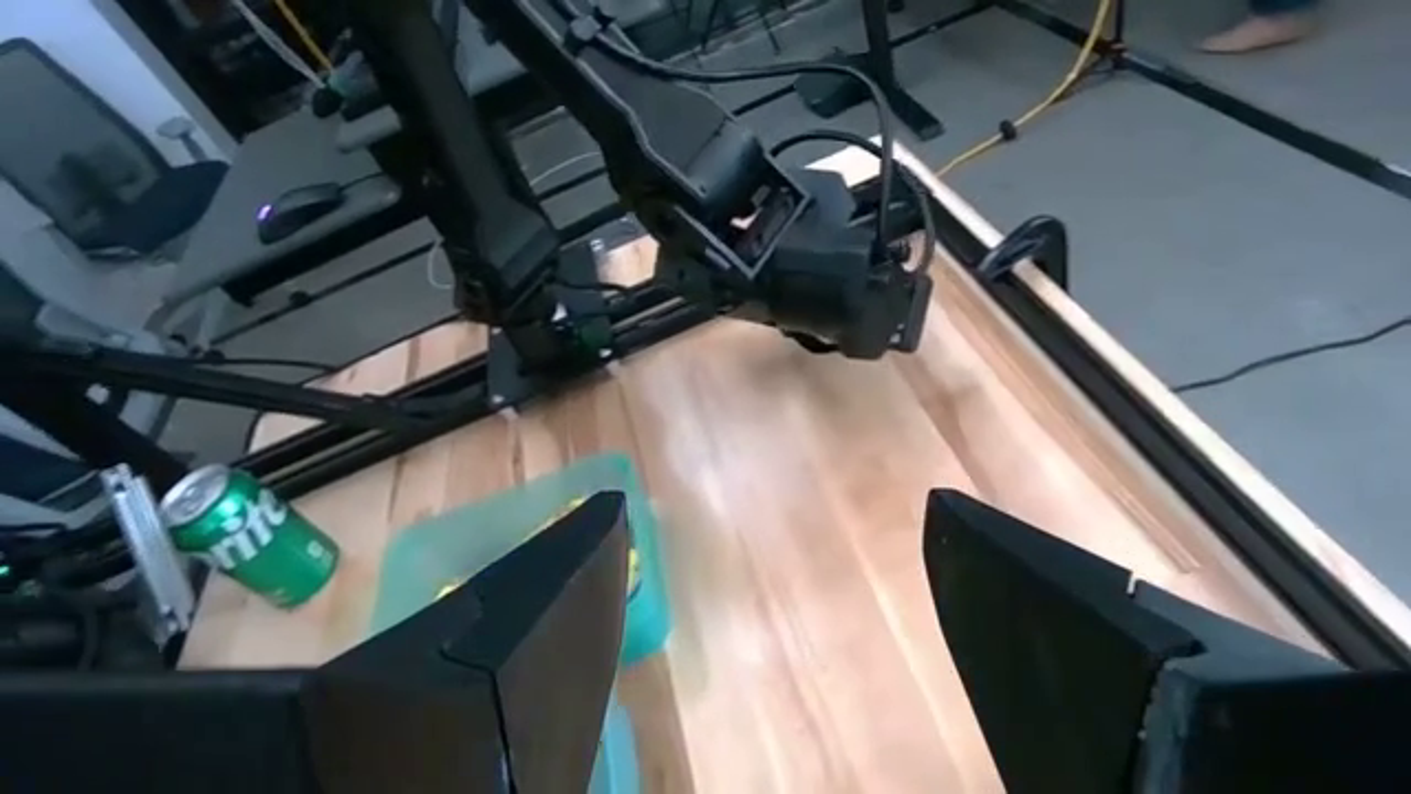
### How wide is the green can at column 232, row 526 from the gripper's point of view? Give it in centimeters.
6.5

